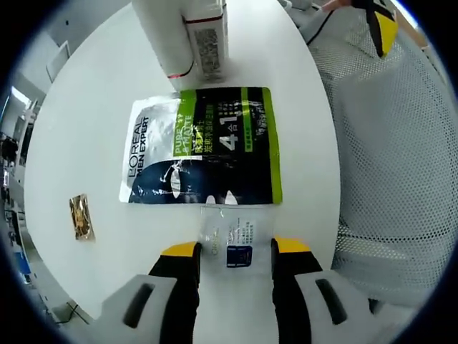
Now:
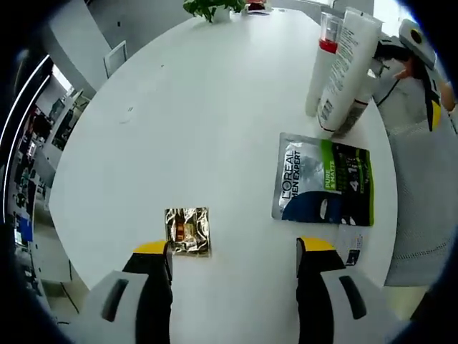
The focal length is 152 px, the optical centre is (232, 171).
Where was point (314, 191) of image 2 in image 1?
[159, 162]
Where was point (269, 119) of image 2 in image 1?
[131, 90]
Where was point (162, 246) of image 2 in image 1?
on the gripper
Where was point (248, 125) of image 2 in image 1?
[113, 105]
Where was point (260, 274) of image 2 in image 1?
[130, 261]
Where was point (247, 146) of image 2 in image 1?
[108, 128]
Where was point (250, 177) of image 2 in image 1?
[107, 160]
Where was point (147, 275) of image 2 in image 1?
on the gripper
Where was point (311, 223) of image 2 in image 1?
[161, 204]
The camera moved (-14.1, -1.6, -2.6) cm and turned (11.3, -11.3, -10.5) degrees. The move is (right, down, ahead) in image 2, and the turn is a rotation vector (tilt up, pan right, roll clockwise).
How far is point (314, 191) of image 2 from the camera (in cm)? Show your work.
Same point in image 1: (159, 162)
Lens distortion: too large to triangulate
Depth ≈ 16.5 cm
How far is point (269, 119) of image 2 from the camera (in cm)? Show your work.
Same point in image 1: (131, 90)
Lens distortion: too large to triangulate
Depth ≈ 21.7 cm
